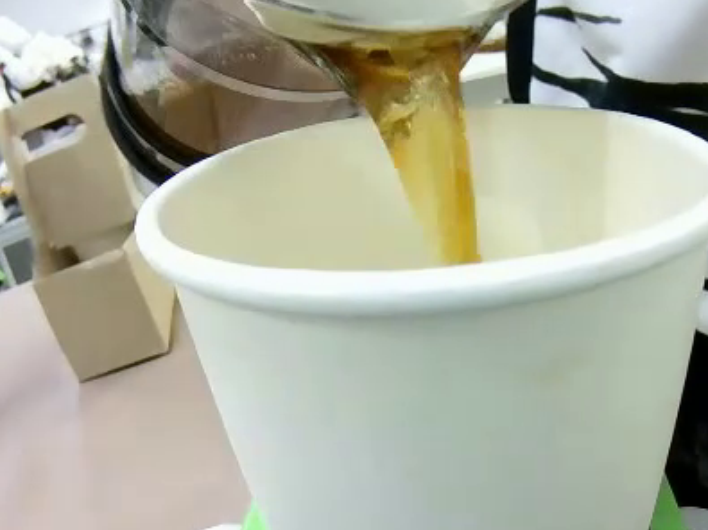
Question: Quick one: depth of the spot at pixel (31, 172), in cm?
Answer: Approximately 51.0 cm.

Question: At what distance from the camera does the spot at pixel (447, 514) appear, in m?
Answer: Approximately 0.074 m.

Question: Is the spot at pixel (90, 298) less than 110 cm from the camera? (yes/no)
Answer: Yes.

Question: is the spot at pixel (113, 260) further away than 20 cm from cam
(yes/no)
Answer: Yes.

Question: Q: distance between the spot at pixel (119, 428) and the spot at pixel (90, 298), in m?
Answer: Approximately 0.110 m.

